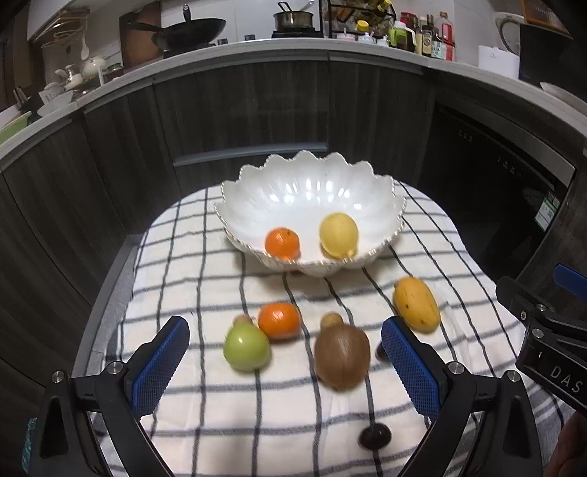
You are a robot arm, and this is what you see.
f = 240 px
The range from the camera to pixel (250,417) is 18.1 cm.
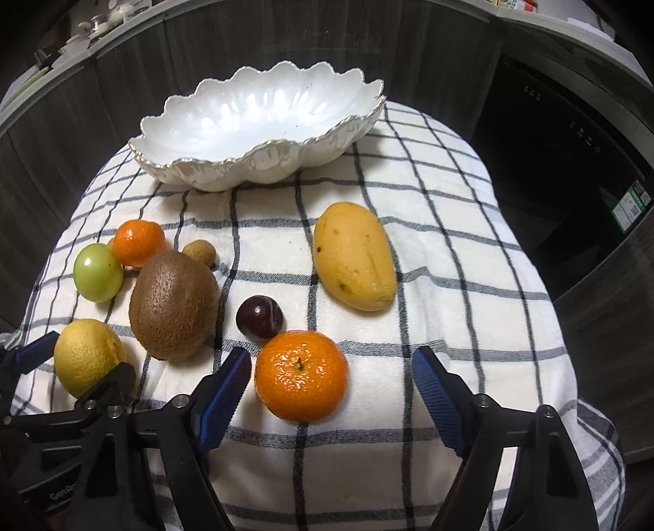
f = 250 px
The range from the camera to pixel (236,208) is 20.5 cm.
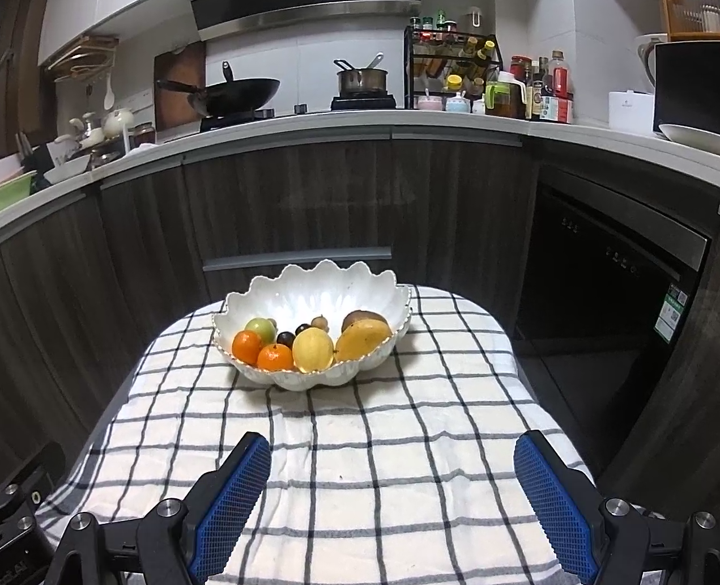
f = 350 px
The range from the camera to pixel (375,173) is 90.0 cm.
